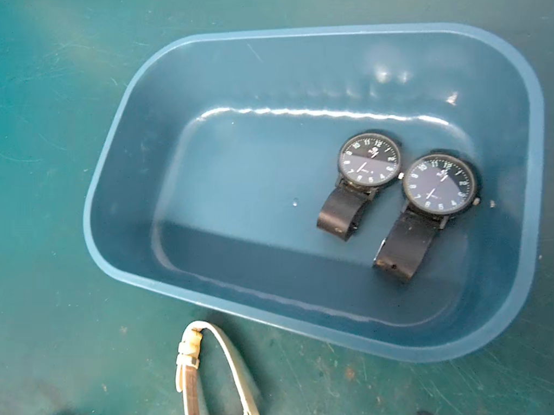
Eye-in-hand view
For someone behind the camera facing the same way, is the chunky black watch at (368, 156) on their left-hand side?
No
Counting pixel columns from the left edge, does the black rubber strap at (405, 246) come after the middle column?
Yes
